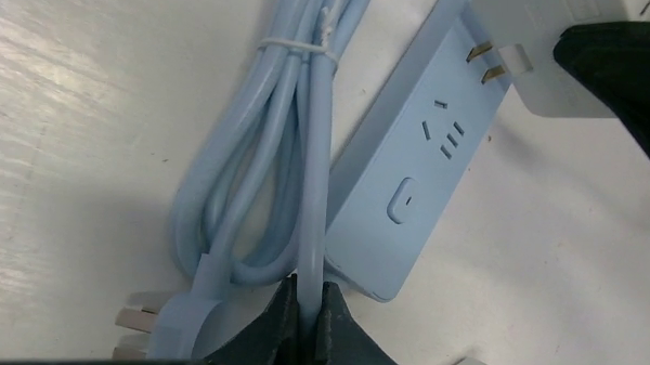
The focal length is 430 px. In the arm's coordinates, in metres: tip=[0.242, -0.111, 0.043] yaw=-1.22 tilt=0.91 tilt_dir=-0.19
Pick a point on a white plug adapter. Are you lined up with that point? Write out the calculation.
White plug adapter: at (524, 12)
Going straight down, the gripper lands at: (273, 272)
Offset right in the picture ≈ 0.064 m
Offset up in the picture ≈ 0.097 m
Picture right, in the arm's axes = (cos(yaw), sin(yaw)) = (cos(-1.22), sin(-1.22)) = (0.344, -0.939)
Picture up, in the arm's axes = (-sin(yaw), cos(yaw)) = (0.939, 0.344)
Move = offset right * picture right + offset up * picture up = 0.064 * (0.344, -0.939) + 0.097 * (0.939, 0.344) = (0.113, -0.027) m
Goal = tip + move = (0.242, -0.111) + (0.113, -0.027) = (0.355, -0.138) m
Length of the move = sqrt(0.113^2 + (-0.027)^2) = 0.116 m
Lined up (within 0.02 m)? 0.116 >= 0.02, so no
